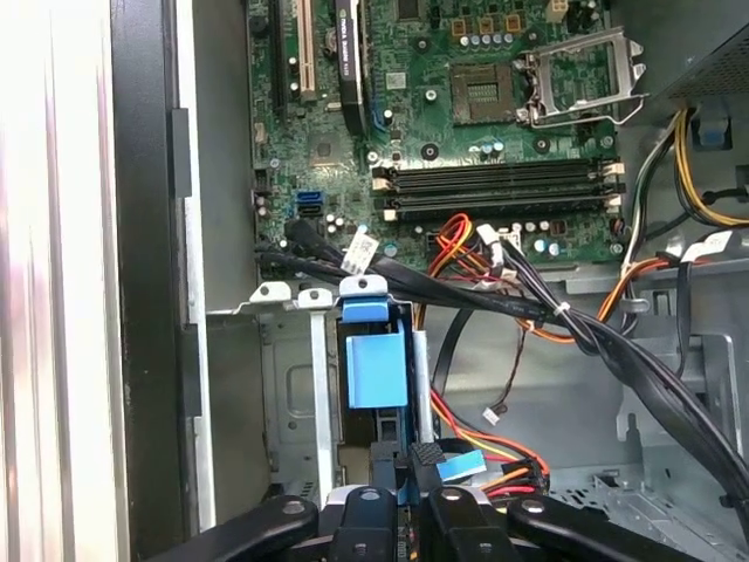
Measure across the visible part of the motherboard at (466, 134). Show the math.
Physical size ≈ 24.4 cm
Edge pixels: (252, 134), (614, 134)
Size in pixels = 614 − 252 = 362 px
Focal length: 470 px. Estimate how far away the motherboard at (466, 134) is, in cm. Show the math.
Depth = focal length × physical size / size in pixels = 470 × 24.4 / 362 = 31.7 cm
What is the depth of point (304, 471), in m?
0.320
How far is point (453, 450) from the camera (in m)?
0.178
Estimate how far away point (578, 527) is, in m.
0.101
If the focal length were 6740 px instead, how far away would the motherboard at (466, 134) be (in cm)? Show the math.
Depth = focal length × physical size / size in pixels = 6740 × 24.4 / 362 = 454.3 cm
